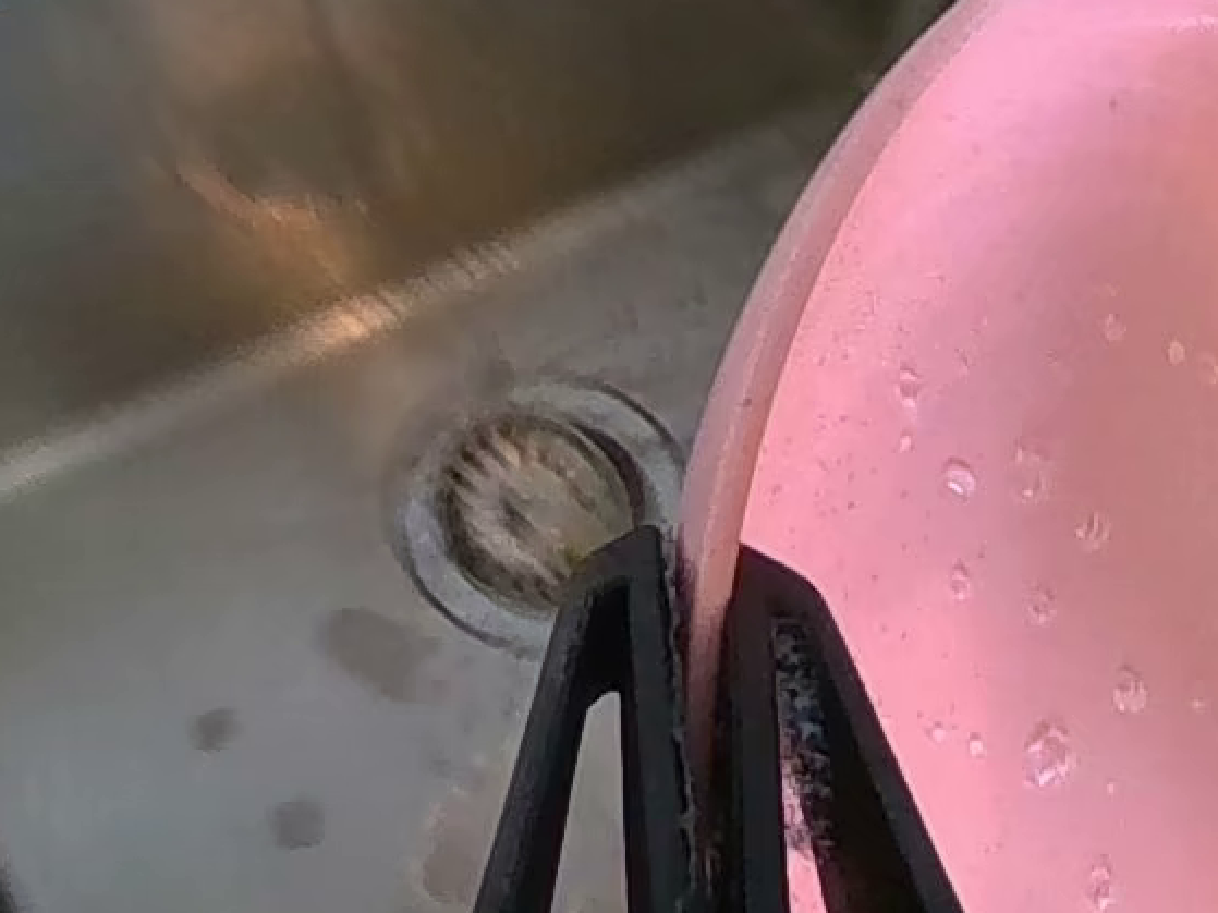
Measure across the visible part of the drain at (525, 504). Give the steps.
Physical span ≈ 11.8 cm
Opposite edges: (430, 597), (632, 401)
Span in the image = √((632 - 430)² + (597 - 401)²) = 281 px
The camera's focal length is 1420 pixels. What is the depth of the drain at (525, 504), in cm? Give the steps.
Depth = focal length · physical span / span in the image = 1420 · 11.8 / 281 = 59.6 cm
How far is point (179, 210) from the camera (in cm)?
46.6
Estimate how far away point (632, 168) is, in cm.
58.5
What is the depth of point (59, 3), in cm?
37.4
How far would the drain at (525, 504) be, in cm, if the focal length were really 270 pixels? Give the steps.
Depth = focal length · physical span / span in the image = 270 · 11.8 / 281 = 11.3 cm
